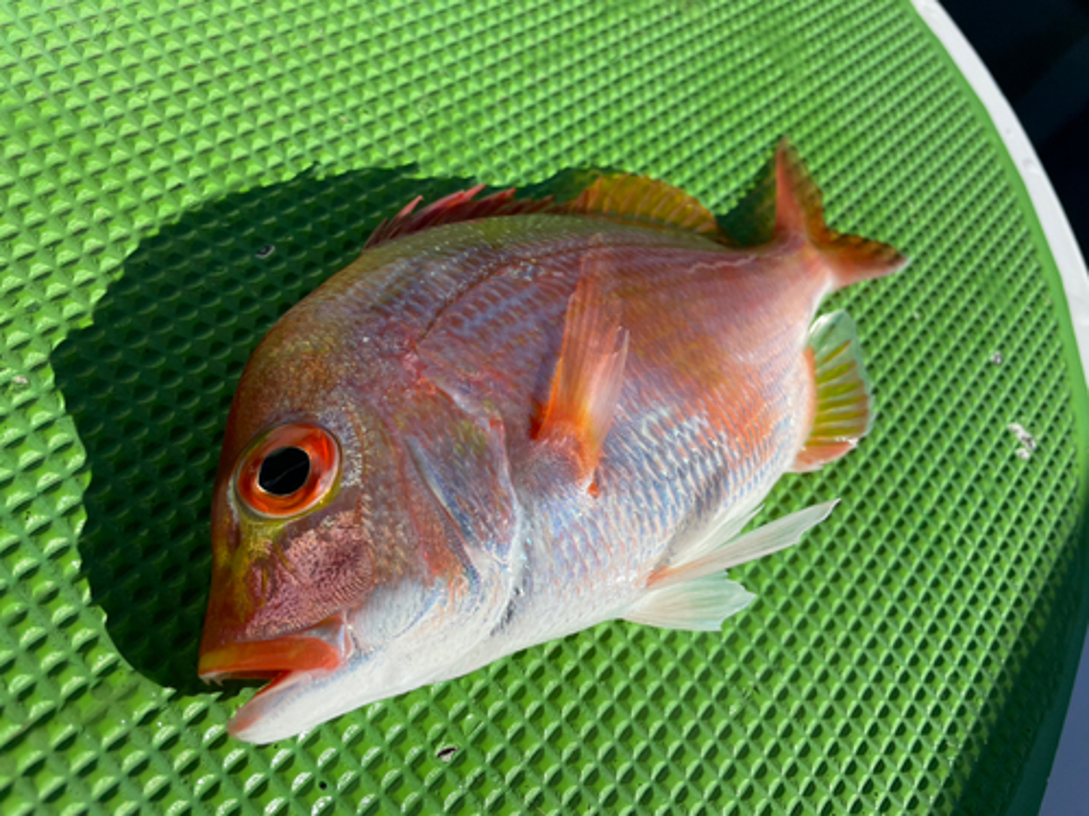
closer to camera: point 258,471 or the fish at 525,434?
Point 258,471.
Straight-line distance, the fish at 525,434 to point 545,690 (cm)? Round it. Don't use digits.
Eight centimetres.
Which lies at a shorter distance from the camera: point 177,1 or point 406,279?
Point 406,279.
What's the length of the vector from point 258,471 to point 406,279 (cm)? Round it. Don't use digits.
Five centimetres.
